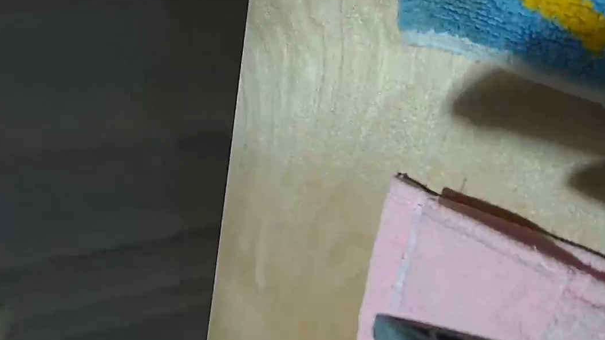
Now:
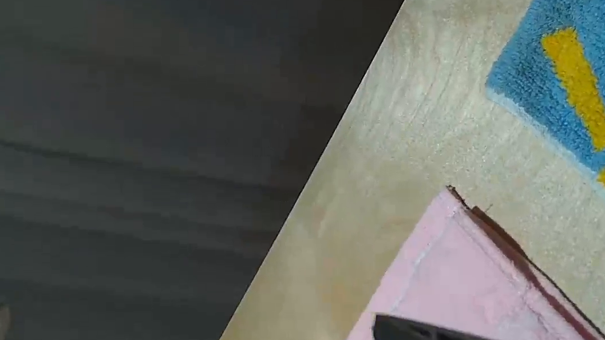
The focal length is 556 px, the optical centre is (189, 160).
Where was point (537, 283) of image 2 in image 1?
[578, 262]
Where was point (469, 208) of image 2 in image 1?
[437, 193]
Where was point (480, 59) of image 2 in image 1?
[374, 3]
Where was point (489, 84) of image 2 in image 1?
[405, 26]
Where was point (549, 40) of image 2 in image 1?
out of view
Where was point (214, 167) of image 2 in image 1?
[122, 233]
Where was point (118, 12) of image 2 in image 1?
out of view
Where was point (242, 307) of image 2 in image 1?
out of view
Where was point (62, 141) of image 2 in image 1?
out of view
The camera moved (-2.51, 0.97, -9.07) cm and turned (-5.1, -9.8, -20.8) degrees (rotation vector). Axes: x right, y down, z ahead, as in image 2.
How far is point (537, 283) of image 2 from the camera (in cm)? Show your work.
Same point in image 1: (578, 262)
Lens distortion: too large to triangulate
Depth by eye ≈ 23.8 cm
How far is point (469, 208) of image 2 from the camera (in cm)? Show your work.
Same point in image 1: (437, 193)
Lens distortion: too large to triangulate
Depth by eye ≈ 28.4 cm
